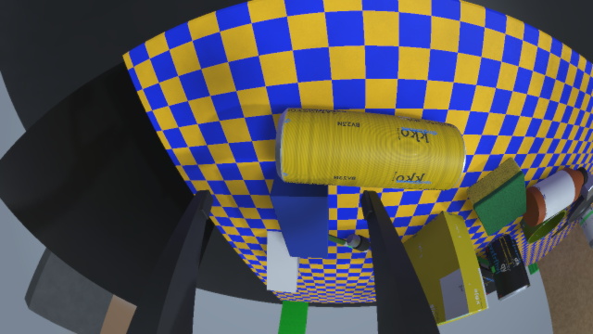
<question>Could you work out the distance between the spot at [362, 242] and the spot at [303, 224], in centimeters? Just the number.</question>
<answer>12</answer>
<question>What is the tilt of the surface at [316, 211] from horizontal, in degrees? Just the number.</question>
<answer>0</answer>
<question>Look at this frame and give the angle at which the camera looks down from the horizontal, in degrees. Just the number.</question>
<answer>47</answer>
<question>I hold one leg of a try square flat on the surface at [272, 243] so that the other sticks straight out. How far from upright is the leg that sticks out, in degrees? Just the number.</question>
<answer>49</answer>
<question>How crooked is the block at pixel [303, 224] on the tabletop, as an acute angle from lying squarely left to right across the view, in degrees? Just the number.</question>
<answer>83</answer>
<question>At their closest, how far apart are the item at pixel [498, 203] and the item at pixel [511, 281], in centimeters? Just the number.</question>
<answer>11</answer>
